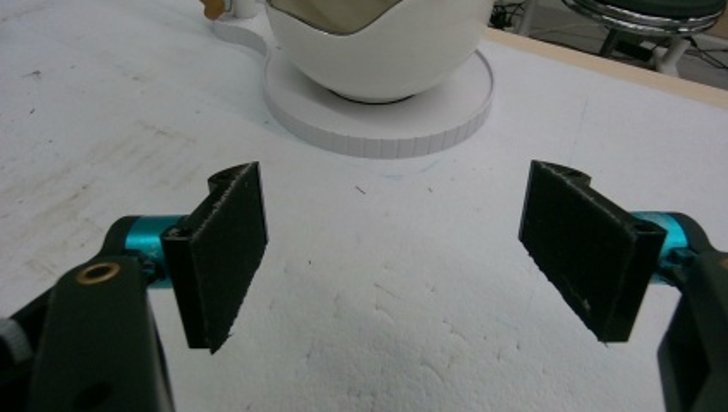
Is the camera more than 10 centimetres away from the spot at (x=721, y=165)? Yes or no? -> yes
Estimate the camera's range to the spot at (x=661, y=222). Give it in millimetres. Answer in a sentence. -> The distance between the lens and the spot at (x=661, y=222) is 82 millimetres.
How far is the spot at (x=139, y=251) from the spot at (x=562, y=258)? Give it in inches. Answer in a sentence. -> The Euclidean distance from the spot at (x=139, y=251) to the spot at (x=562, y=258) measures 3.9 inches.
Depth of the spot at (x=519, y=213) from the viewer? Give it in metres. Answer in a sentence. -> From the lens, the spot at (x=519, y=213) is about 0.203 metres away.
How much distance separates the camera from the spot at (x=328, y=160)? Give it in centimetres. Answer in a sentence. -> Seen from the camera, the spot at (x=328, y=160) lies at a depth of 22.6 centimetres.
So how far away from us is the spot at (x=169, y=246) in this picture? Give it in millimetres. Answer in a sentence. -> From the viewpoint of this photo, the spot at (x=169, y=246) is 72 millimetres away.
